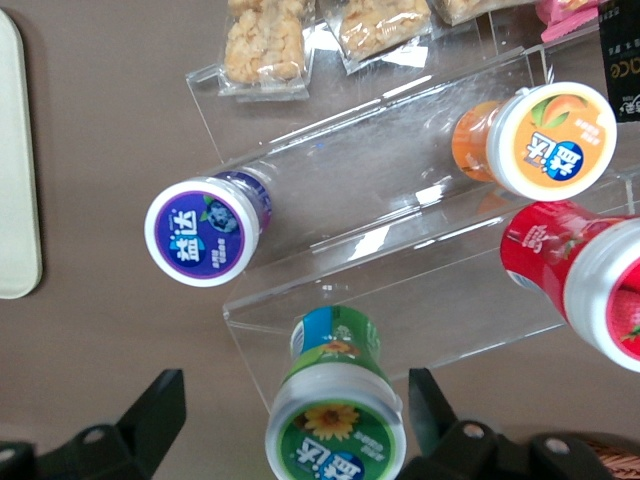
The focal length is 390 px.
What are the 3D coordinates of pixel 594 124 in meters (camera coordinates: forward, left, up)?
(0.176, -0.125, 0.054)

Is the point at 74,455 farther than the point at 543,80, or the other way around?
the point at 543,80

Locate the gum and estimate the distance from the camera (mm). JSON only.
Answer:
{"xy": [334, 426], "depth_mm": 145}

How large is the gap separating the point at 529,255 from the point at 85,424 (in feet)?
1.56

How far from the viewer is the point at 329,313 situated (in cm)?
21.3

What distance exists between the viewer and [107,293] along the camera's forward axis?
1.265 feet

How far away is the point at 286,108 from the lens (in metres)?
0.34

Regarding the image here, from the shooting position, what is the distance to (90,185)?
1.186 feet

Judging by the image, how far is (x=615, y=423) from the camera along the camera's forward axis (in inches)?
15.97

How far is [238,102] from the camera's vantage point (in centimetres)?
34.0

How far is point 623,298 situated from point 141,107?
369mm

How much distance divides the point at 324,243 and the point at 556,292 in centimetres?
22.7

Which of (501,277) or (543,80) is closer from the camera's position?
(501,277)

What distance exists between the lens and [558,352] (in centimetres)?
38.8

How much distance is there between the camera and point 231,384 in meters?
0.41

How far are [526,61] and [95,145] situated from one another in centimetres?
38.3

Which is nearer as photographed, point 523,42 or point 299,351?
point 299,351

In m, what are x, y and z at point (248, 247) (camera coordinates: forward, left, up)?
(0.195, 0.038, -0.003)
